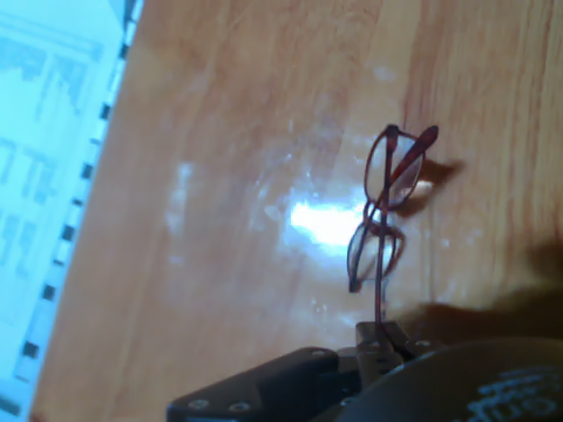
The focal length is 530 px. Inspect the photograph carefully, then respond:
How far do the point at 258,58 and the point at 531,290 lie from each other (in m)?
0.226

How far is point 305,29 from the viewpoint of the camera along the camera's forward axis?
35.1cm

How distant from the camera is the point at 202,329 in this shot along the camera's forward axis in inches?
14.14

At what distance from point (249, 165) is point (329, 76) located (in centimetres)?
7.8

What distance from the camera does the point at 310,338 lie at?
1.117ft

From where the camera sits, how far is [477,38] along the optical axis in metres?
0.325

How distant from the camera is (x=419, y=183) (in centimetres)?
32.9

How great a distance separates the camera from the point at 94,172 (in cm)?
38.5

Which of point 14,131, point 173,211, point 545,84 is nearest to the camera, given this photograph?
point 545,84

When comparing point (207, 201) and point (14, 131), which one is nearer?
point (207, 201)

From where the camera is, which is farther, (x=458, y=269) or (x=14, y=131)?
(x=14, y=131)

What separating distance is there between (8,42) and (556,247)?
1.342ft

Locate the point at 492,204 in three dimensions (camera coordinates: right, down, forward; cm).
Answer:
(12.7, -0.4, 31.8)

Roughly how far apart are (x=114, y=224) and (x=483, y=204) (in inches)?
9.79

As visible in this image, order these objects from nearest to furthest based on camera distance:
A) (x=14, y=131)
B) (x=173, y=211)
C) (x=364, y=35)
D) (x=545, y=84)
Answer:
(x=545, y=84) → (x=364, y=35) → (x=173, y=211) → (x=14, y=131)

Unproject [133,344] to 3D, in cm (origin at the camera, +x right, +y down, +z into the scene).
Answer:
(-10.3, 9.3, 37.1)

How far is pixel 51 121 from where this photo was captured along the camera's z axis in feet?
1.299

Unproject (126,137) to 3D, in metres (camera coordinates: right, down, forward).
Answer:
(-0.111, -0.052, 0.380)

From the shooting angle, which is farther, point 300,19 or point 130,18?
point 130,18

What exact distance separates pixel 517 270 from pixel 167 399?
242 millimetres

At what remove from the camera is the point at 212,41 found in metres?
0.367

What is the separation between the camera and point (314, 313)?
1.118 feet

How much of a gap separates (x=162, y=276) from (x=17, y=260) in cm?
11.8
